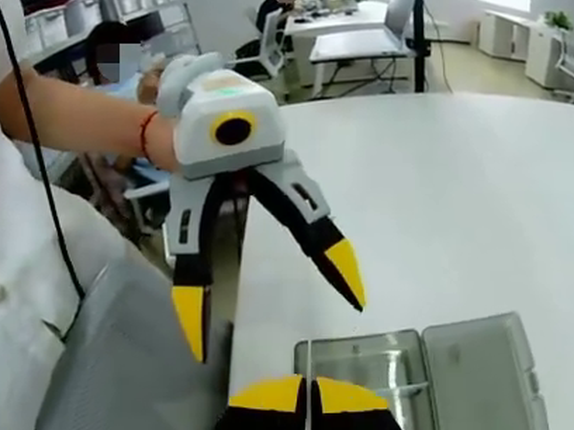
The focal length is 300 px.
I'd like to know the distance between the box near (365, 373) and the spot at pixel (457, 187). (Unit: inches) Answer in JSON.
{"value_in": 12.6}
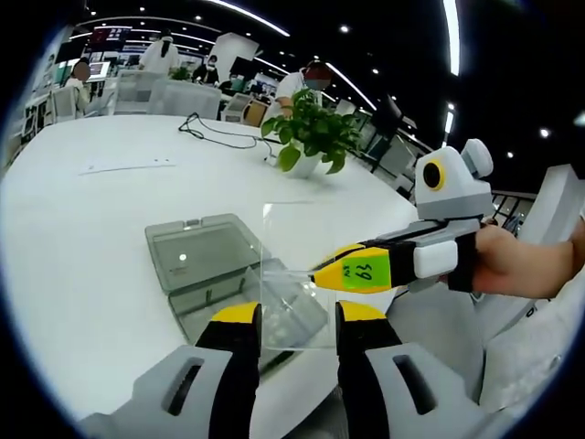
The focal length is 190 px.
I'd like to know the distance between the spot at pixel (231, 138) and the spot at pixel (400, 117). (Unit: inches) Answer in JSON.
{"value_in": 68.8}
